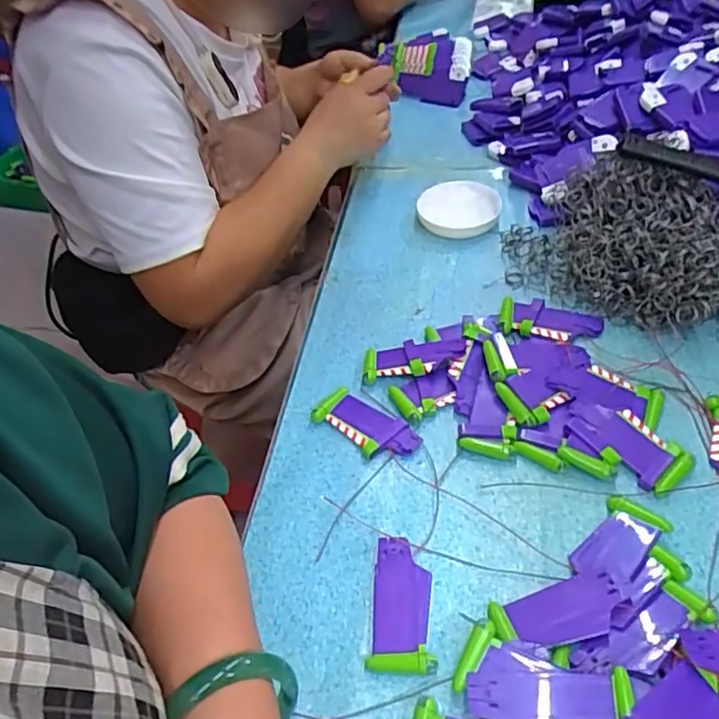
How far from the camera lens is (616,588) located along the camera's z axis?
38.0cm

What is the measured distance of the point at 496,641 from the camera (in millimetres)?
363

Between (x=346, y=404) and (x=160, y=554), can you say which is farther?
(x=346, y=404)

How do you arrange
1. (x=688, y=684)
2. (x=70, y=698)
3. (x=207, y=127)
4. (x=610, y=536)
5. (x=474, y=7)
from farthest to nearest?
(x=474, y=7)
(x=207, y=127)
(x=610, y=536)
(x=688, y=684)
(x=70, y=698)

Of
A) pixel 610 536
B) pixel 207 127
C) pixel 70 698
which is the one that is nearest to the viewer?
pixel 70 698

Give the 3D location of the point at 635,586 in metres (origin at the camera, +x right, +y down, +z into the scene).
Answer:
(0.175, 0.144, 0.386)

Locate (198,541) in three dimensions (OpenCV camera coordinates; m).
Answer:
(-0.097, 0.109, 0.366)

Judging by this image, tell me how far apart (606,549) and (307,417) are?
0.816ft

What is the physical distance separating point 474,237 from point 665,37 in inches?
14.83

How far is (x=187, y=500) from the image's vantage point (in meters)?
0.383

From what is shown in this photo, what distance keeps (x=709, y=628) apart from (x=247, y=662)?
0.271 metres

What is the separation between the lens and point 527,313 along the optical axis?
1.830 feet

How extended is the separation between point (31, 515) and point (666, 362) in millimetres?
470

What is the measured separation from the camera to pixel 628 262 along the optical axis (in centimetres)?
53.5

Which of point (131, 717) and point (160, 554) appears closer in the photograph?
point (131, 717)

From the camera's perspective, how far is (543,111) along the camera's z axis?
2.503 ft

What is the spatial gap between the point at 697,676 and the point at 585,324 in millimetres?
296

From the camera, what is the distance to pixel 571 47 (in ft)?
2.849

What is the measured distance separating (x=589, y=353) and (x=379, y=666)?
1.034 ft

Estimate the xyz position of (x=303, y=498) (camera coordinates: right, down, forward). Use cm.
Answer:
(-4.3, 10.6, 46.5)

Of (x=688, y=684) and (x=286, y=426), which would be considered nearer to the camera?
(x=688, y=684)

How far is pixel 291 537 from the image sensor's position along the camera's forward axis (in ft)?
1.468

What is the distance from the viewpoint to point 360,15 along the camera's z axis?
118.5 centimetres
